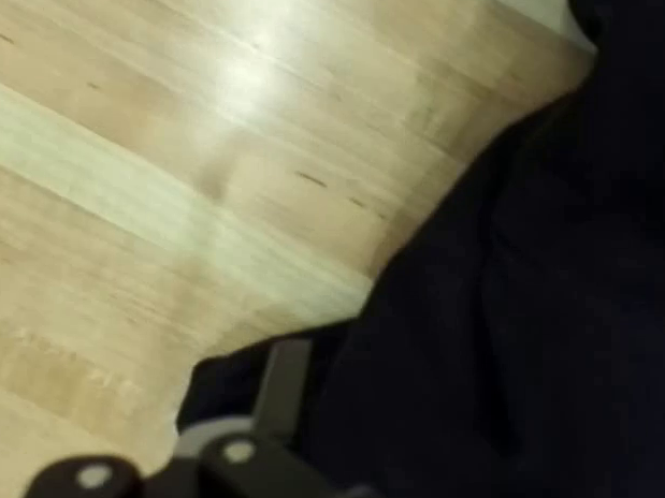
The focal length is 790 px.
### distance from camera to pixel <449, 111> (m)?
0.276 m.

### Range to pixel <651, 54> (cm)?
22.4 cm.

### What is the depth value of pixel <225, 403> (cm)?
28.8 cm.

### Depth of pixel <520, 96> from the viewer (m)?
0.273 m.

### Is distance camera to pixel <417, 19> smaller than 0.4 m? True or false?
True.

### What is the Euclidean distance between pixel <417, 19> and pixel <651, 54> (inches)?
3.2 in.

